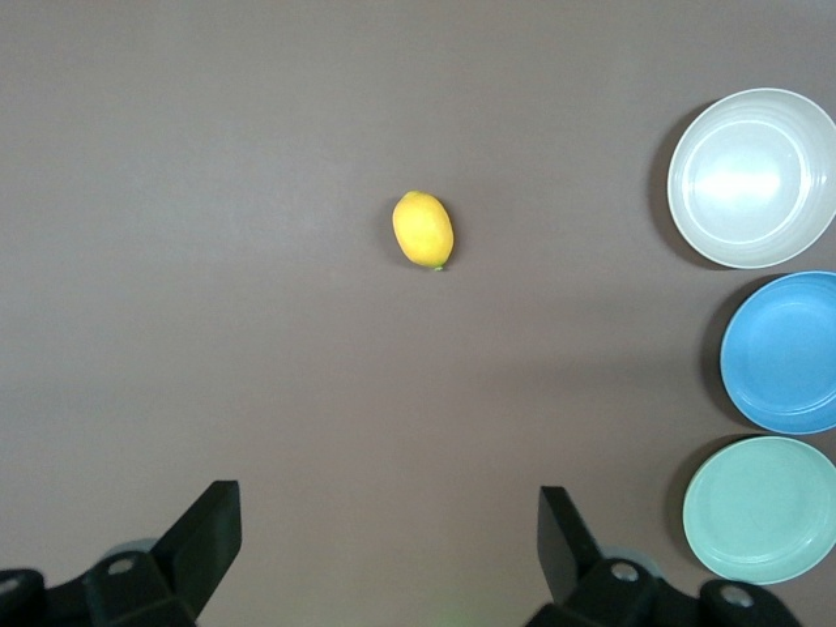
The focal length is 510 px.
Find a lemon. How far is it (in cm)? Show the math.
Location: (422, 225)
Edges: (413, 191), (433, 268)
Apparent size = sqrt((433 - 413)**2 + (268 - 191)**2) = 80 px
Actual size ~ 8.8 cm
Depth = focal length * actual size / apparent size = 510 * 8.8 / 80 = 56.1 cm
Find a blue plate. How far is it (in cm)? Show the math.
Location: (779, 340)
Edges: (777, 278), (777, 431)
Apparent size = 431 - 278 = 153 px
Actual size ~ 18.9 cm
Depth = focal length * actual size / apparent size = 510 * 18.9 / 153 = 63.0 cm
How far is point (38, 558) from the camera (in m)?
0.685
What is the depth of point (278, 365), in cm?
63.6
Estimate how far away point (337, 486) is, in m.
0.659
